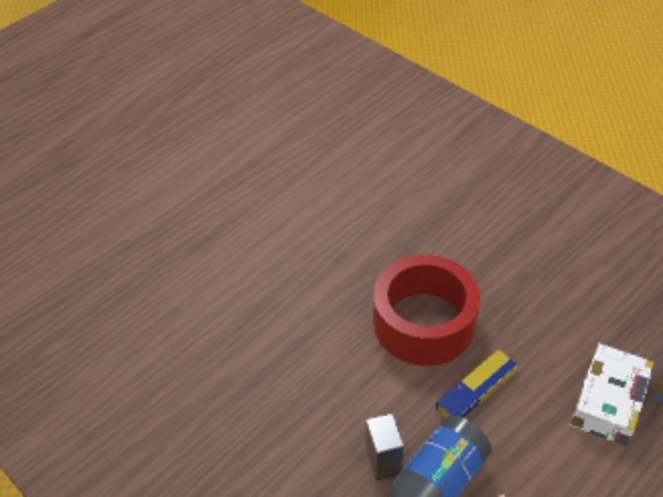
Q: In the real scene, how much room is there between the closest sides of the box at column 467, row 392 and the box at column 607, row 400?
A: 6 centimeters
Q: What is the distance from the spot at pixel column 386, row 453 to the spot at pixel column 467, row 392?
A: 12 centimeters
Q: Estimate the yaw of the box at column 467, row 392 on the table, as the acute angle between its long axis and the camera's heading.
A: 50 degrees
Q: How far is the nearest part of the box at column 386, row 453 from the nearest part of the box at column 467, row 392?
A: 6 centimeters
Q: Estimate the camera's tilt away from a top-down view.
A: 41 degrees
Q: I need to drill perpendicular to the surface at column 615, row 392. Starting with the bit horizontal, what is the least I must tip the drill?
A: 90 degrees
